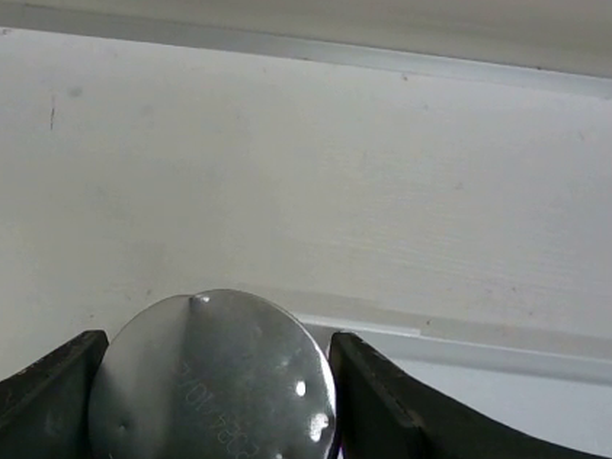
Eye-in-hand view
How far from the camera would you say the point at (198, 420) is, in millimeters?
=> approx. 105 mm
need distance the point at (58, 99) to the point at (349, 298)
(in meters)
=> approx. 0.221 m
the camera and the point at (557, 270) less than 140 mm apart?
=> no
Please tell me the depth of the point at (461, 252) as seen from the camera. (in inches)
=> approx. 13.5 in
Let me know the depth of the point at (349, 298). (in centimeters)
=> approx. 32.2 cm
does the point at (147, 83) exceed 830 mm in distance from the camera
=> no
